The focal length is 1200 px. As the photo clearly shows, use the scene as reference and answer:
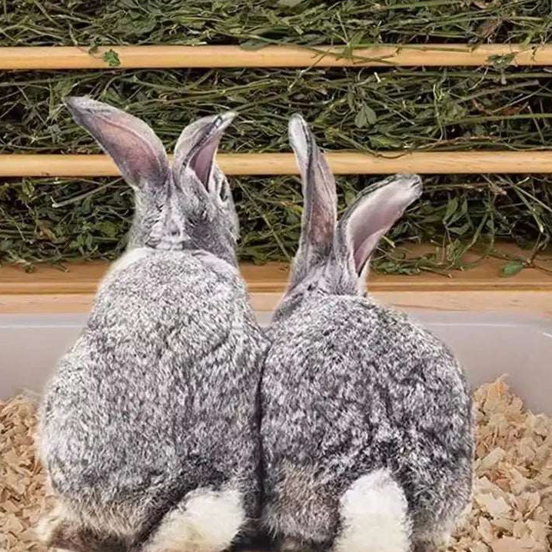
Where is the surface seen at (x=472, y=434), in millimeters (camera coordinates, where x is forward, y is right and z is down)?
(1061, 171, 138)

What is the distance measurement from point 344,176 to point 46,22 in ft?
1.13

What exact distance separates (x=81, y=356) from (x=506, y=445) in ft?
1.38

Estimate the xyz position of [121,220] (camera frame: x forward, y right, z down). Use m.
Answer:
(1.24, -0.16, -0.06)

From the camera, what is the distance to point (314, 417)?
1.02 metres

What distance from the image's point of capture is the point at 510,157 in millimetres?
1219

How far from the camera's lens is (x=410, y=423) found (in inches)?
40.1

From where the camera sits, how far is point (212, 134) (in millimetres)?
1104

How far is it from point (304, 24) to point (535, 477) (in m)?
0.49

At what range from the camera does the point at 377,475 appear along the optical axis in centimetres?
100

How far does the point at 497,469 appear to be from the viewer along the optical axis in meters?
1.14

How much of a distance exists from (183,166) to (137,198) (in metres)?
0.05

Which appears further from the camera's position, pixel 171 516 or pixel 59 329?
pixel 59 329

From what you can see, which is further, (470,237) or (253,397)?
(470,237)

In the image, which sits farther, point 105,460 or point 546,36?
point 546,36

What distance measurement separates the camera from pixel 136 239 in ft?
3.64

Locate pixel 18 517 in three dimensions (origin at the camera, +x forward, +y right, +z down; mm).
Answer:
(1062, -224, 210)

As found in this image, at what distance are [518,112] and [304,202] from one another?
0.28m

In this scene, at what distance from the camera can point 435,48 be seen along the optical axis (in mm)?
1191

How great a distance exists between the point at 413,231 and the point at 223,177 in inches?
10.2

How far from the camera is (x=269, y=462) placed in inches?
40.4
